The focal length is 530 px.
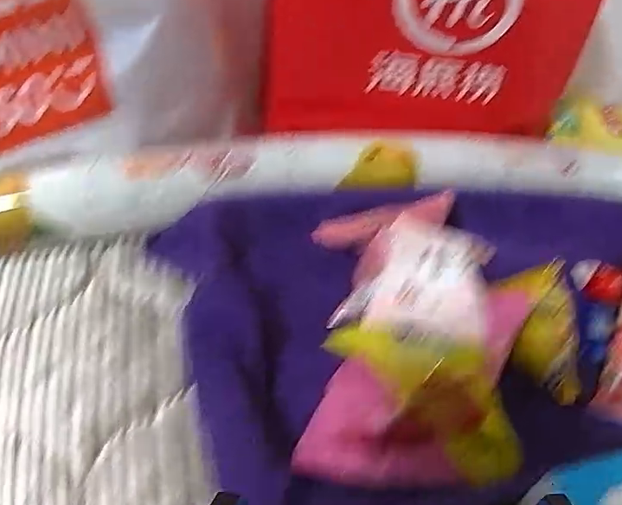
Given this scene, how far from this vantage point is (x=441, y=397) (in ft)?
0.724

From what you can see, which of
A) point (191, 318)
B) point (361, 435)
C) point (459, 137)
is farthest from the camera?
point (459, 137)

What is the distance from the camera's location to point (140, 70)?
11.44 inches

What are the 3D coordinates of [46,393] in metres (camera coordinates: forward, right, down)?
(0.260, -0.148, 0.068)

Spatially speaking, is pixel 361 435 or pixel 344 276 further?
pixel 344 276

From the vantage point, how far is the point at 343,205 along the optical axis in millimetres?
335

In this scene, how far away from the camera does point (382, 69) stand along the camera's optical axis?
0.352 metres

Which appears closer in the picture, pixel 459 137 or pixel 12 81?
pixel 12 81

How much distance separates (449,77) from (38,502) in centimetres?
36.4

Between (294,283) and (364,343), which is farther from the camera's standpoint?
(294,283)

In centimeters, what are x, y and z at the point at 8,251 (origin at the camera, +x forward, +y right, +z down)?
(31.2, -20.0, -1.1)

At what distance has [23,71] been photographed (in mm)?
271

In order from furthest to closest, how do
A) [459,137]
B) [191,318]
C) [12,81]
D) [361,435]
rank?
[459,137], [12,81], [191,318], [361,435]

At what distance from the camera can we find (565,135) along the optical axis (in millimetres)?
428

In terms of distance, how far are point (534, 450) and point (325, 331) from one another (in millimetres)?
132

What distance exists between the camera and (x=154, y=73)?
29.8 cm

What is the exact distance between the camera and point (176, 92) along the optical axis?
319 millimetres

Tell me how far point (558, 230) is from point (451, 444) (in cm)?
21.5

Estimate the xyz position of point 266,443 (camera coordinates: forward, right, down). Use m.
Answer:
(0.216, -0.020, 0.080)

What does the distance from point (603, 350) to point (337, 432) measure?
6.98 inches

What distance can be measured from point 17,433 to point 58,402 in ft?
0.095

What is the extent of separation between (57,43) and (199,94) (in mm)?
103

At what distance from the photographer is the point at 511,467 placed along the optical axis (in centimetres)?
21.9
